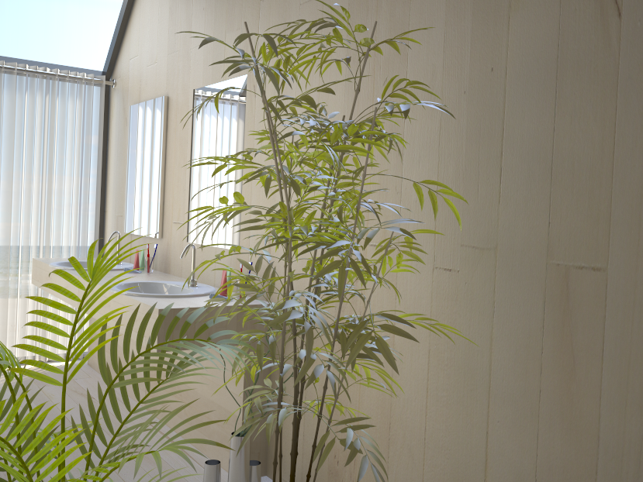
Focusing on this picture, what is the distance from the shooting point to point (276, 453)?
6.02 ft

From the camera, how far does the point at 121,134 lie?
16.2 feet

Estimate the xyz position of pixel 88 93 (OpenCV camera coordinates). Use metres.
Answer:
(-1.69, -1.07, 5.01)

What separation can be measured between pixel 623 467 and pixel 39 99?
4.45m

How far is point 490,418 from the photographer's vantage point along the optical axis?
2.01m

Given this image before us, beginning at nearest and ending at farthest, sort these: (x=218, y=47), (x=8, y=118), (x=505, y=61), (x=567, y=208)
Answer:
(x=567, y=208)
(x=505, y=61)
(x=218, y=47)
(x=8, y=118)

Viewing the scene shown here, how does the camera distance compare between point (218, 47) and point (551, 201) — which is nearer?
point (551, 201)

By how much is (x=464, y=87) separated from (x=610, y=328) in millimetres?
859

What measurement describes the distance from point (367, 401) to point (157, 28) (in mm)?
2947

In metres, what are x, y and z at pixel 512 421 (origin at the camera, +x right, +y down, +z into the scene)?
(0.54, 0.51, 1.95)

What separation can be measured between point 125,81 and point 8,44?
10588 mm

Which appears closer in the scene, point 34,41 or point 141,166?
point 141,166

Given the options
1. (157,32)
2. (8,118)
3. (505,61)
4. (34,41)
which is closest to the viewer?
(505,61)

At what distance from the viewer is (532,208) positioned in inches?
74.4

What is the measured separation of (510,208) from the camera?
1.95 metres

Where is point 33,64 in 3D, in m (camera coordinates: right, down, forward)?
(-2.03, -1.25, 4.89)

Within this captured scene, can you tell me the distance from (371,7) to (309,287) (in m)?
1.24

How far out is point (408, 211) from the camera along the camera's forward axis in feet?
7.64

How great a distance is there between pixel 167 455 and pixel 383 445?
1.34m

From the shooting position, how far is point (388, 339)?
240 cm

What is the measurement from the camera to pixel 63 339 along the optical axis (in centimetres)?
501

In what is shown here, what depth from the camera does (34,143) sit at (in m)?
4.80

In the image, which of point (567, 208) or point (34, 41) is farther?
point (34, 41)
